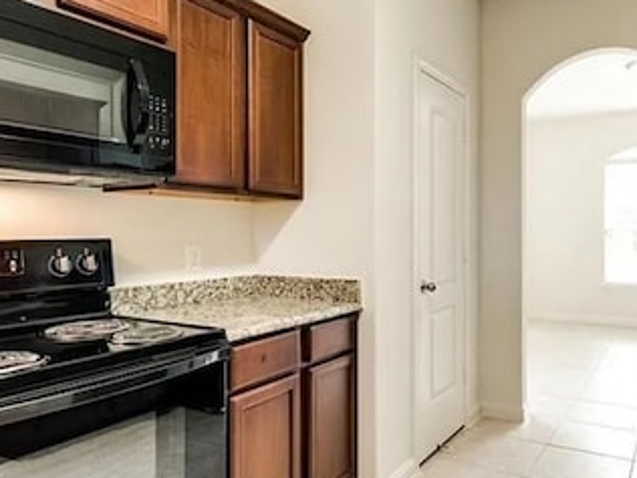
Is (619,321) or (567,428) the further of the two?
(619,321)

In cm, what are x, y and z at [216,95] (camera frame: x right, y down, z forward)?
(-38, -55, 230)

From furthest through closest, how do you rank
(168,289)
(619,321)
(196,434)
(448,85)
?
1. (619,321)
2. (448,85)
3. (168,289)
4. (196,434)

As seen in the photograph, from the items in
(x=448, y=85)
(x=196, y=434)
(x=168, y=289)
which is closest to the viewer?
(x=196, y=434)

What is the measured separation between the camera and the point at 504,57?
11.8ft

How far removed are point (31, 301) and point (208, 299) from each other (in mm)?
804

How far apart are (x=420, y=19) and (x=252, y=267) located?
151 cm

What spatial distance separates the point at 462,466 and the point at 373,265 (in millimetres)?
1223

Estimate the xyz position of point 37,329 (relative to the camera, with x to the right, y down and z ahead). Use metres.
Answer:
(-0.89, 0.29, 1.93)

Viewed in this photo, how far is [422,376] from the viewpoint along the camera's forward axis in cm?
294

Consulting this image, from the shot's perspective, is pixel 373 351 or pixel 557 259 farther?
pixel 557 259

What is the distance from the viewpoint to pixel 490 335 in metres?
3.62

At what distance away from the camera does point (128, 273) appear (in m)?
2.37

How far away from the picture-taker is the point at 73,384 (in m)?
1.41

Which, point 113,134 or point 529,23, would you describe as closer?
point 113,134

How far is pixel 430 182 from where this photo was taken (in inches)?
119

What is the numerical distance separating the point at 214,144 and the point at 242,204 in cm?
61

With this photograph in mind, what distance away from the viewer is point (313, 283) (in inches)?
106

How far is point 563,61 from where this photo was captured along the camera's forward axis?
3.36 metres

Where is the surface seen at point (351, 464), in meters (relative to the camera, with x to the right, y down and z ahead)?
(0.16, 1.00, 2.52)

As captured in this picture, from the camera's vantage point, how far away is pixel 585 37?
3.29 meters

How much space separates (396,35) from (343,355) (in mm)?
1482

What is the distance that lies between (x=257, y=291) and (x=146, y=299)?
593 millimetres
